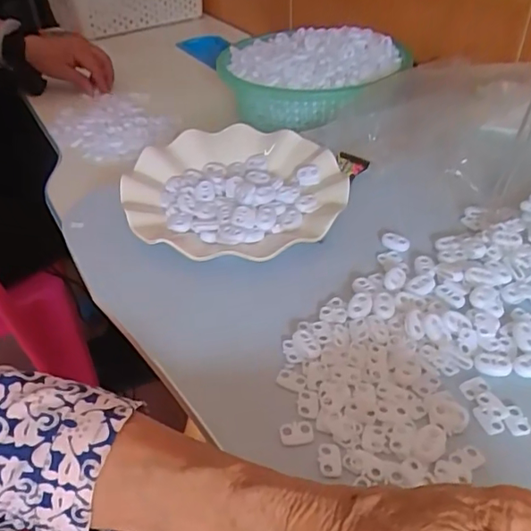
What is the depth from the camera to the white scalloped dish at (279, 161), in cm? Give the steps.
Opposite edges: (119, 192), (349, 192)
Real size across the line of sight ≈ 19.6 cm
Size in the image = 349 − 119 = 230 px
Focal length ≈ 540 px
Depth = focal length × real size ÷ size in the image = 540 × 19.6 ÷ 230 = 46.0 cm
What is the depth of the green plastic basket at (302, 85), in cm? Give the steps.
Opposite edges: (233, 95), (409, 51)
Real size across the line of sight ≈ 22.1 cm
Size in the image = √((409 − 233)² + (95 − 51)²) = 181 px
Depth = focal length × real size ÷ size in the image = 540 × 22.1 ÷ 181 = 65.9 cm
